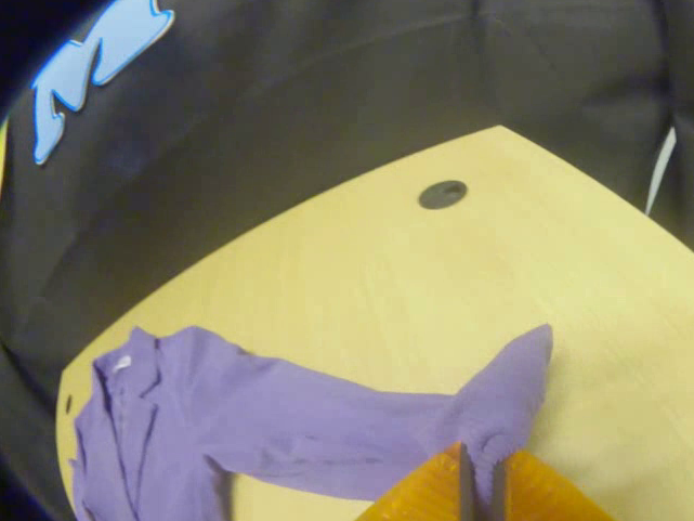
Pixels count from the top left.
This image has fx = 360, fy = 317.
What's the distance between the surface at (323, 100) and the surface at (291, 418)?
About 387 mm apart.

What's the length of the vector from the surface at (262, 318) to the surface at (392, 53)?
Straight line: 358 mm.

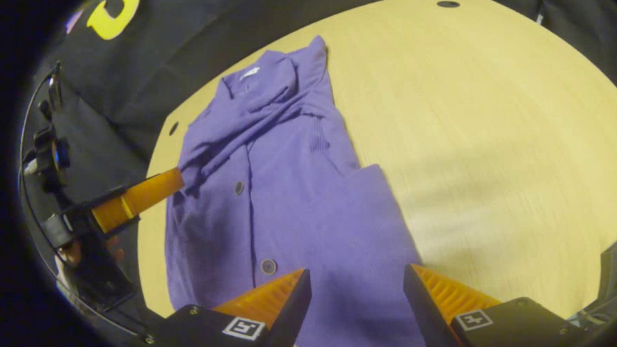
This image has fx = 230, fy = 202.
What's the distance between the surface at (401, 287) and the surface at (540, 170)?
About 183 mm apart.

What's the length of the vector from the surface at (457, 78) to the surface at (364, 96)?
Straight line: 127 mm.

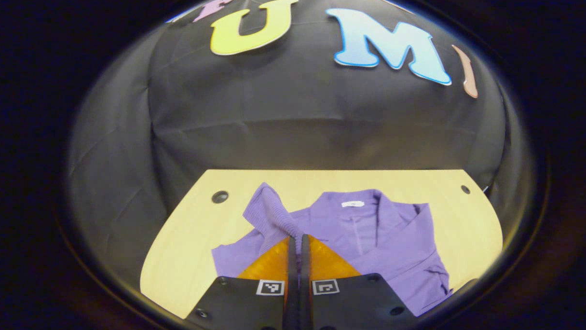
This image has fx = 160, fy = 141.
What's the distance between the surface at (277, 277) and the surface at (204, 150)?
About 669 mm apart.

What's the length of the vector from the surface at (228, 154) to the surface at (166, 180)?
Straight line: 599 mm.

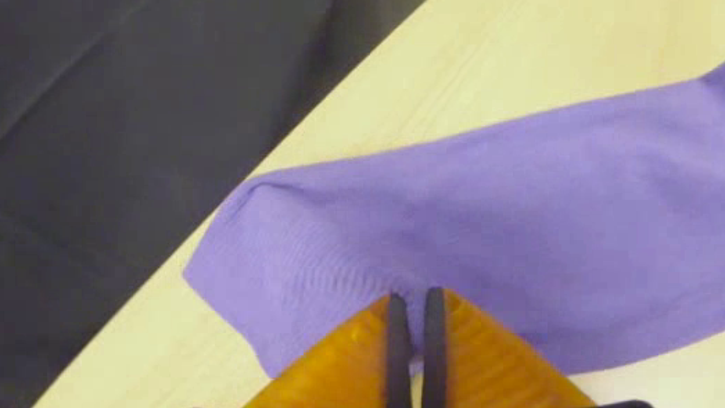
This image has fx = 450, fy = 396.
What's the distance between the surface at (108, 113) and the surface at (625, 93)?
About 654 mm apart.

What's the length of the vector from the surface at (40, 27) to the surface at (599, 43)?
Straight line: 638 mm.

